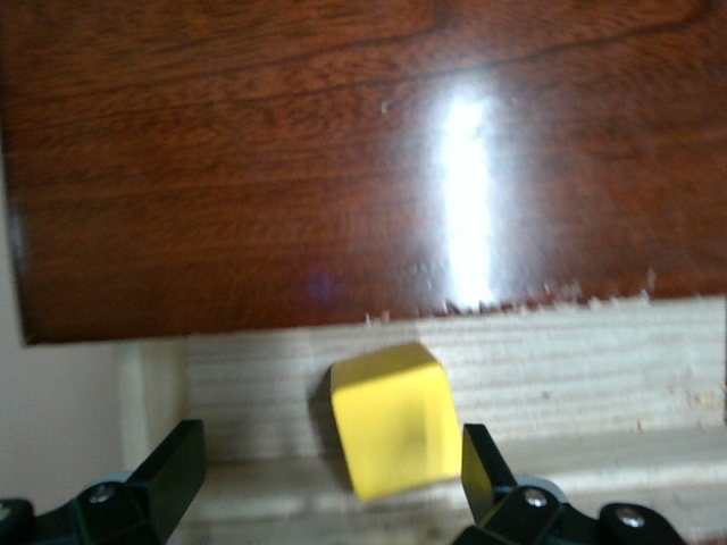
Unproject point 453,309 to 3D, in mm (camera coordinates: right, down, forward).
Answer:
(28, 11, 142)

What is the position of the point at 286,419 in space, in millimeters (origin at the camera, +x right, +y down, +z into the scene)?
(-42, 76, 229)

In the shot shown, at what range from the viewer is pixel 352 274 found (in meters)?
0.14

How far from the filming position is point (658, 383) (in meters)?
0.24

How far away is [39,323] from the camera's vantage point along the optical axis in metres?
0.14

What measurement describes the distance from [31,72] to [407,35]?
4.61 inches

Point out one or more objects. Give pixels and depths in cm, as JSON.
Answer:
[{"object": "yellow block", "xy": [395, 418], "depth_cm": 18.1}]

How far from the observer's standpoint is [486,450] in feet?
0.41

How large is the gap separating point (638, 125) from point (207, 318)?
0.508ft

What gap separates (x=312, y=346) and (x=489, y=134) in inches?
5.42

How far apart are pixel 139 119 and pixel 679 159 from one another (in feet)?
0.58

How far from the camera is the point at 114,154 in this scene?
0.445ft

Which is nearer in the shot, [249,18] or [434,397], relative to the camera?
[249,18]

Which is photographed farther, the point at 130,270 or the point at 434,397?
the point at 434,397

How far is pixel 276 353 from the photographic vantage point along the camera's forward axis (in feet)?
0.74

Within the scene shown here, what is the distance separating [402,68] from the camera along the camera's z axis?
140 mm

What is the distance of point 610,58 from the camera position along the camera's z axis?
0.473ft

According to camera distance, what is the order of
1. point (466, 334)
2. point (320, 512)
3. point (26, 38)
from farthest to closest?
point (466, 334) → point (320, 512) → point (26, 38)
